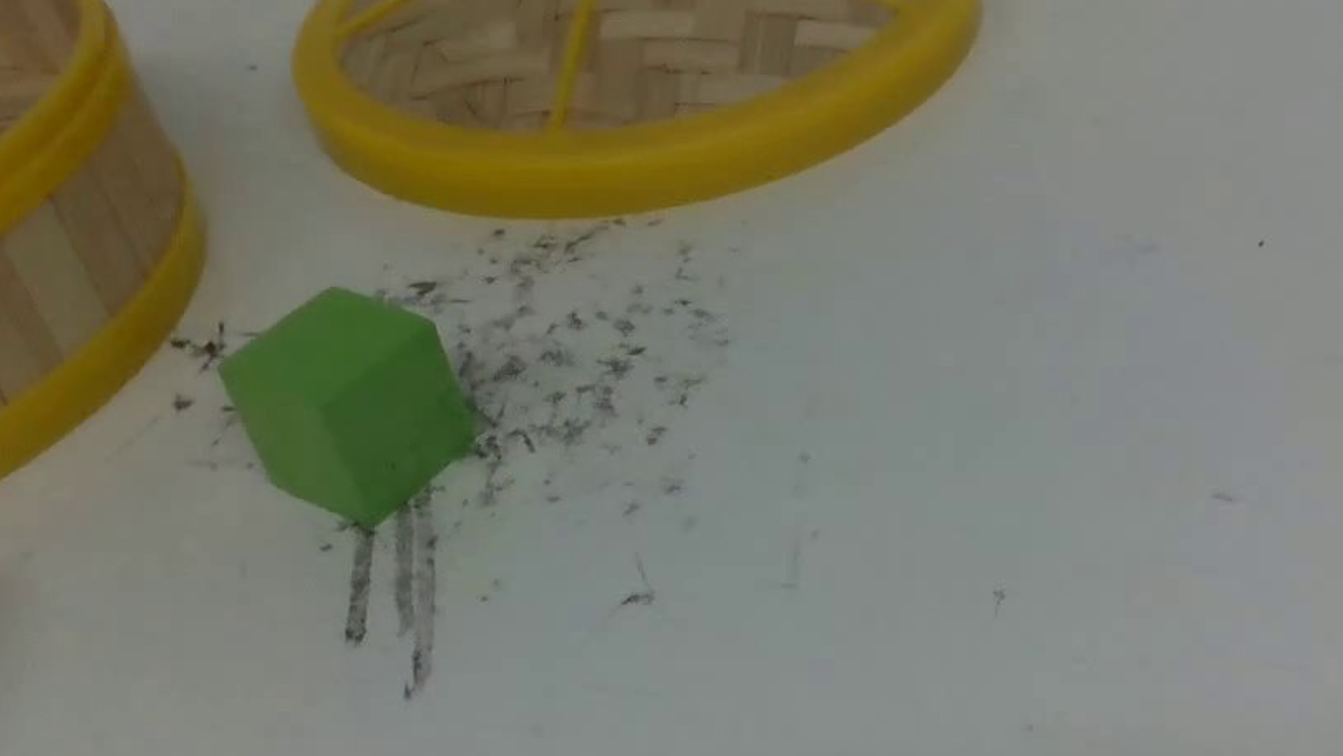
farther item, the steamer basket near <536, 77> vs the green block ... steamer basket
d(the steamer basket near <536, 77>, the green block near <345, 387>) (mm) ... 160
the green block breadth (mm) ... 48
